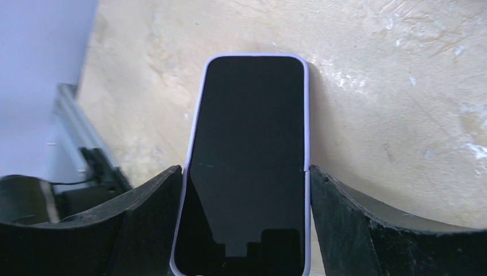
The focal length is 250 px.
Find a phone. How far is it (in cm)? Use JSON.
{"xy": [242, 232], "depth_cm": 13.5}
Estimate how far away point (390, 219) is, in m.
0.071
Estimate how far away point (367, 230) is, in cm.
7.3
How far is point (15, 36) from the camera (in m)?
0.406
